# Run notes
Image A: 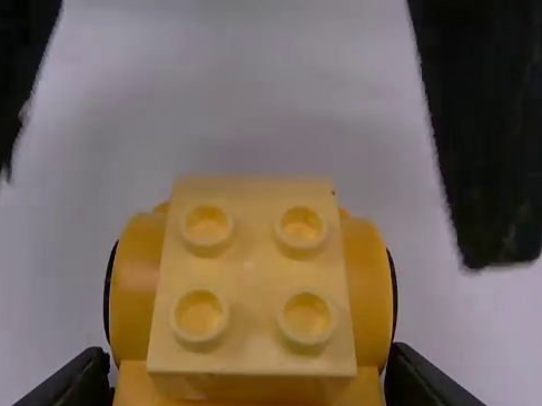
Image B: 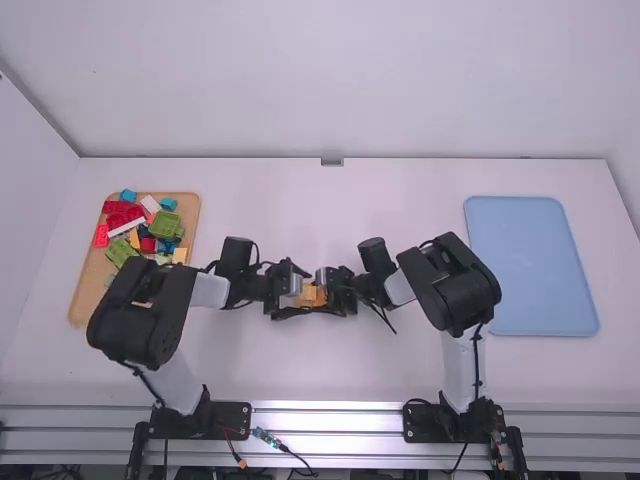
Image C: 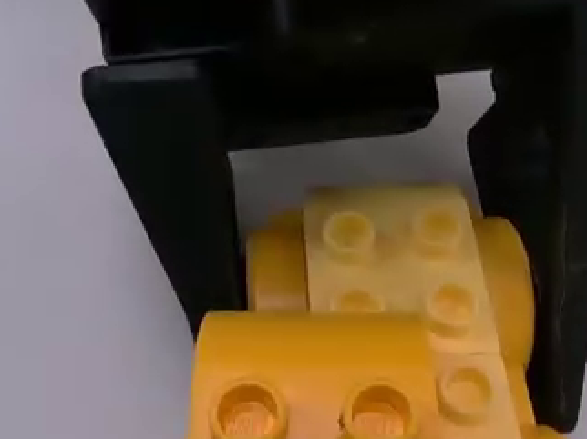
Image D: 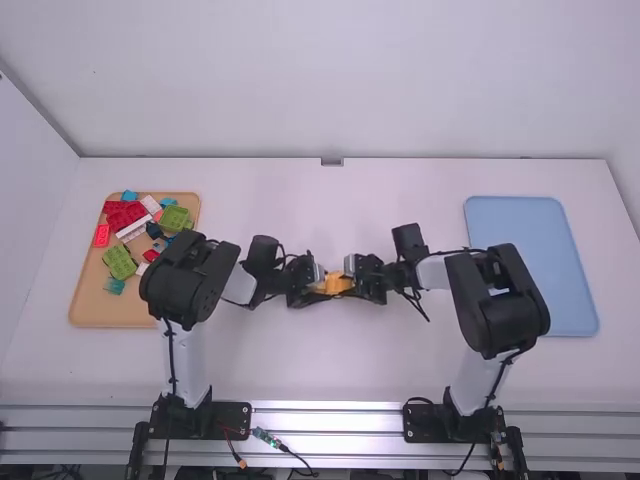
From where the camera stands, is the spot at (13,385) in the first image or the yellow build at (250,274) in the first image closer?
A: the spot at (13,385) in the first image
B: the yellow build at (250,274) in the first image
B
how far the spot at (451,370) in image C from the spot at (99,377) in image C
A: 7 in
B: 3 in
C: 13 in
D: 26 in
B
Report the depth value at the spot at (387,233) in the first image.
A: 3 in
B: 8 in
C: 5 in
C
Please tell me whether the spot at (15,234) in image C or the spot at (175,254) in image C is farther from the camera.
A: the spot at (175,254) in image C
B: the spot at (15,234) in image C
B
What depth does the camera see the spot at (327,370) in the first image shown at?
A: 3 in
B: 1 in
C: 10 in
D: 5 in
A
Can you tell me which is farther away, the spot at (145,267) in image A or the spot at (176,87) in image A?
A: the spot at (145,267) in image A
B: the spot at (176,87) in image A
B
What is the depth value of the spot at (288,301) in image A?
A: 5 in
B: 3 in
B
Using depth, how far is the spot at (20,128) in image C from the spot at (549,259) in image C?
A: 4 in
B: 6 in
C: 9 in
B
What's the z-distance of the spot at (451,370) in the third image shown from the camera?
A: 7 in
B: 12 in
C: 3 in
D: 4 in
D
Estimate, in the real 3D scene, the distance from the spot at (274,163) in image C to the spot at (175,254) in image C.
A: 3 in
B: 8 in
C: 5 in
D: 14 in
A
